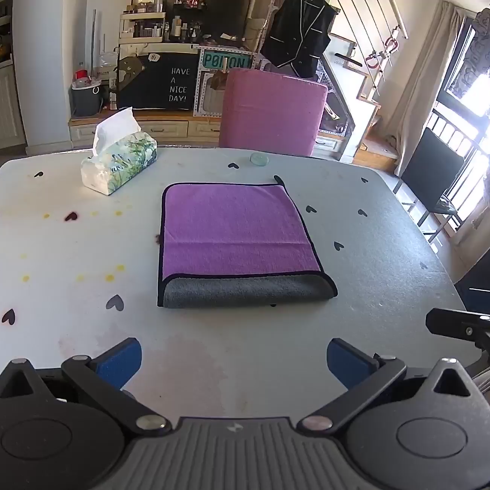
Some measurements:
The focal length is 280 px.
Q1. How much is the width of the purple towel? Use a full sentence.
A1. The purple towel is roughly 286 millimetres across.

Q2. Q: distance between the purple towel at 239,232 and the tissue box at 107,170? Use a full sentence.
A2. The real-world distance between the purple towel at 239,232 and the tissue box at 107,170 is approximately 291 millimetres.

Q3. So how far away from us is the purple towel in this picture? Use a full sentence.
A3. The purple towel is at a depth of 522 millimetres.

